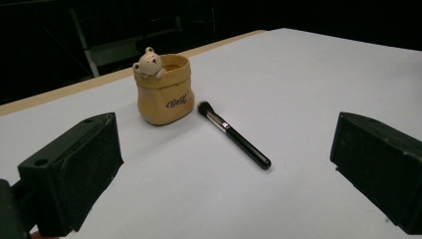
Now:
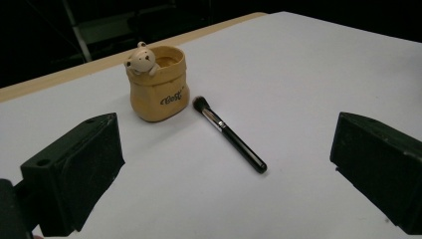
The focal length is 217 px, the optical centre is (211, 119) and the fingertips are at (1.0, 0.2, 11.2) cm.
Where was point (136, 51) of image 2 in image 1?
[144, 55]
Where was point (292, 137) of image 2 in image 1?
[295, 137]
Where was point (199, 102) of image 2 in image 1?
[203, 106]
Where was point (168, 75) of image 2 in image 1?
[174, 78]
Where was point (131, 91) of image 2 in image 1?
[139, 95]
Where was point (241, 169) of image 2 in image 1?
[245, 167]
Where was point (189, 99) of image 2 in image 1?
[194, 103]
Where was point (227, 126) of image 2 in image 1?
[230, 127]
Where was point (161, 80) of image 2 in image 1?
[167, 83]
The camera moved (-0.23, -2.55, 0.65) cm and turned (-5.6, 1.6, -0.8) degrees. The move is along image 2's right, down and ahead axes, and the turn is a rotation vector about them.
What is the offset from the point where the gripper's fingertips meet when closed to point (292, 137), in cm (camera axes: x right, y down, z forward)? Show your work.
Same point in image 1: (295, 137)
Lens distortion: small
Without the rotation = (295, 137) rotated by (5.6, -1.6, 0.8) degrees = (288, 117)
Shift in y = 117 - 137 = -20 px
Pixels from centre = 117 - 119 = -2 px
Depth = (focal length * move down - pixels from centre * move ahead) / shift = (217 * (-2.55) - (-2) * 0.65) / (-20) = (-553.35 - (-1.3)) / (-20) = -552.05 / (-20) = 27.6 cm
Right of the camera = (x - centre x) * depth / focal length = (292 - 211) * 27.6 / 217 = 10.3 cm
Down from the camera = (y - centre y) * depth / focal length = (137 - 119) * 27.6 / 217 = 2.3 cm
Offset = (right, down, depth) - fingertips = (10.3, 2.3, 27.6) - (1.0, 0.2, 11.2) = (9.3, 2.1, 16.4) cm
If I closed now, would that point be between the fingertips? no
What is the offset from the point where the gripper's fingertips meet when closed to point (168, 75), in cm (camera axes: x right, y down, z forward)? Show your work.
Same point in image 1: (174, 78)
Lens distortion: small
Without the rotation = (174, 78) rotated by (5.6, -1.6, 0.8) degrees = (168, 55)
Shift in y = 55 - 75 = -20 px
Pixels from centre = 55 - 119 = -64 px
Depth = (focal length * move down - pixels from centre * move ahead) / shift = (217 * (-2.55) - (-64) * 0.65) / (-20) = (-553.35 - (-41.6)) / (-20) = -511.75 / (-20) = 25.6 cm
Right of the camera = (x - centre x) * depth / focal length = (168 - 211) * 25.6 / 217 = -5.1 cm
Down from the camera = (y - centre y) * depth / focal length = (75 - 119) * 25.6 / 217 = -5.2 cm
Offset = (right, down, depth) - fingertips = (-5.1, -5.2, 25.6) - (1.0, 0.2, 11.2) = (-6.1, -5.4, 14.4) cm
If I closed now, would that point be between the fingertips? no
